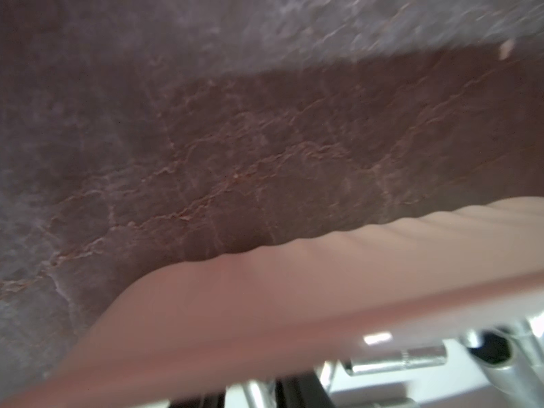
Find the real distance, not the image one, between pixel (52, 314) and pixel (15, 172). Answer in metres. 0.06
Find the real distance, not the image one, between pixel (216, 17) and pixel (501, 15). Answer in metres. 0.11
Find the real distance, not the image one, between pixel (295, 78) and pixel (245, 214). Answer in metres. 0.05
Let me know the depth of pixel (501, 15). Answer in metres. 0.10
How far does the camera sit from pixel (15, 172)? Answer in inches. 3
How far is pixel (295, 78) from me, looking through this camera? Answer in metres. 0.09
